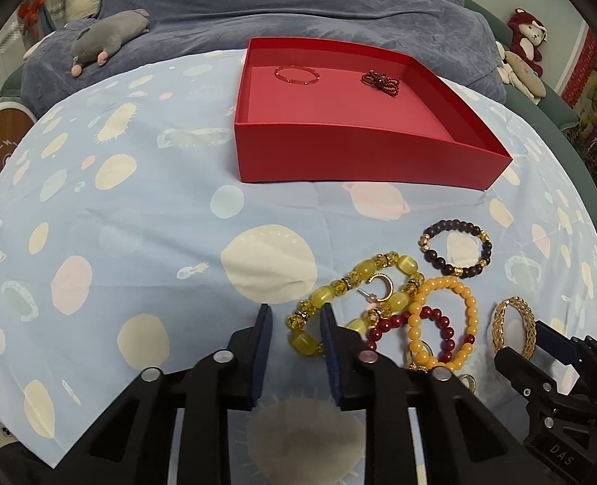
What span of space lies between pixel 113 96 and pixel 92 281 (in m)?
0.32

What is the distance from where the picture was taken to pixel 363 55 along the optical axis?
0.889ft

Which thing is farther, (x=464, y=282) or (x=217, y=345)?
(x=464, y=282)

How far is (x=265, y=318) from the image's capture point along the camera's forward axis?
107 mm

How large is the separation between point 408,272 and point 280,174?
10.6 centimetres

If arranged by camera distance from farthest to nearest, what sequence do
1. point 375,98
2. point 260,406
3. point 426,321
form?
point 375,98, point 426,321, point 260,406

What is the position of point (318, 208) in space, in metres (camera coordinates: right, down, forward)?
(0.013, -0.023, 0.161)

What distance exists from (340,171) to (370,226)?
0.04 m

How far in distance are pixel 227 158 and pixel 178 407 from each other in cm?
16.7

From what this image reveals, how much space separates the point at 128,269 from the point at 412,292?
0.18 m

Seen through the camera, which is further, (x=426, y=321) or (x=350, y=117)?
(x=350, y=117)

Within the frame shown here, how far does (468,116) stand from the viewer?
0.20 m

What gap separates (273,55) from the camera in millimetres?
264

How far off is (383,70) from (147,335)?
1.384ft

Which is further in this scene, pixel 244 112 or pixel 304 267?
pixel 244 112

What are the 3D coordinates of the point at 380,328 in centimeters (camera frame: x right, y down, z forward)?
(4.5, 4.7, 12.4)

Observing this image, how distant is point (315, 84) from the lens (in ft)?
0.84

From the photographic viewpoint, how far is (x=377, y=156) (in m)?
0.15

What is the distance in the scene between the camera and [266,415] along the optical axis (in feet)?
0.33

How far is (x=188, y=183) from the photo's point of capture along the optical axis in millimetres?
162

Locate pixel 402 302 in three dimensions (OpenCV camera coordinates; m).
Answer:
(0.060, 0.035, 0.130)

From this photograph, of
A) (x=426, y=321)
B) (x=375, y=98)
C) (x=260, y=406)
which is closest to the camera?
(x=260, y=406)

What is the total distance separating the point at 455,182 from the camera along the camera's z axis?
18.2 centimetres
